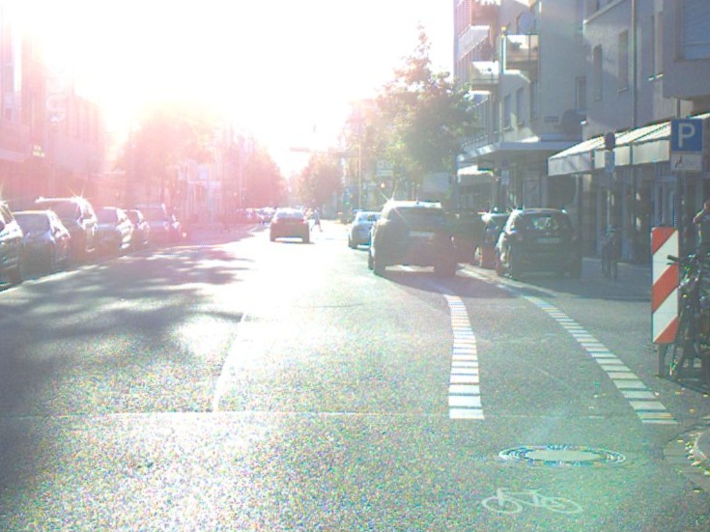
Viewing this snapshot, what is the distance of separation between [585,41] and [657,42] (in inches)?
411

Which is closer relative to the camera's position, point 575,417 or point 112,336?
point 575,417

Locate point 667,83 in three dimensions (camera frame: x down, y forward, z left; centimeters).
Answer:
(-412, 3667, -742)

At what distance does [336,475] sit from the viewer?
8.93 meters

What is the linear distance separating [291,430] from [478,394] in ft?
8.54

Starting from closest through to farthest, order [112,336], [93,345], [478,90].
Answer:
[93,345] → [112,336] → [478,90]

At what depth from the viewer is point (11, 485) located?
872 cm

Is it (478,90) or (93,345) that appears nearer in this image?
(93,345)

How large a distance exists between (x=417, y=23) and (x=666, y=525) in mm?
56969

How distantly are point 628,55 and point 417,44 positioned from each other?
1759 centimetres

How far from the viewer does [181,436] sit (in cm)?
1041

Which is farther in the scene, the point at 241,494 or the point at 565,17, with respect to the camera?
the point at 565,17

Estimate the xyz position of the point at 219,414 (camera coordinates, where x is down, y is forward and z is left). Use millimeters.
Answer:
(1027, 11418, 978)

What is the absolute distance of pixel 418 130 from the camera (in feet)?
203

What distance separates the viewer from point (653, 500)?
27.3 feet

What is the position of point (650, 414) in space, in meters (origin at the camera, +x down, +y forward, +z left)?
(1.05, 11.61, -2.20)

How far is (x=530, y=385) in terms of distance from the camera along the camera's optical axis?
1330 cm

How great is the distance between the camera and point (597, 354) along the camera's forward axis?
53.9ft

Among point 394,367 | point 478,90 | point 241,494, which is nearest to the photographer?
point 241,494

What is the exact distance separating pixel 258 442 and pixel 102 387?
3.10 meters

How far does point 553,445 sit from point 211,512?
3.13 meters

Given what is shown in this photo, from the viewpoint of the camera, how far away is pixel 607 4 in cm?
4824

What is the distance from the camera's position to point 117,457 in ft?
31.4
